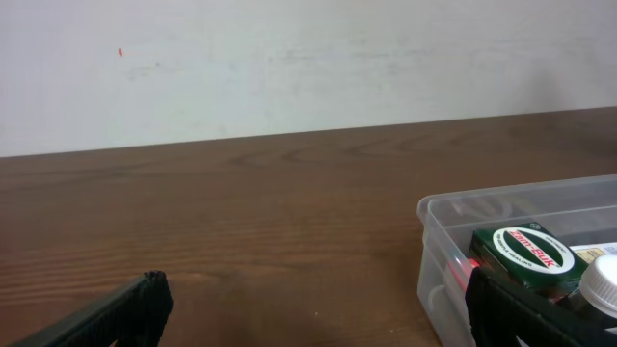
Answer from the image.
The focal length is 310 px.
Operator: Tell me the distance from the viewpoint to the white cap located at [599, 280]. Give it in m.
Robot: 0.162 m
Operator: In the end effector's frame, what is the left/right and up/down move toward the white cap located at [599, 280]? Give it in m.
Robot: Right 0.151 m; down 0.049 m
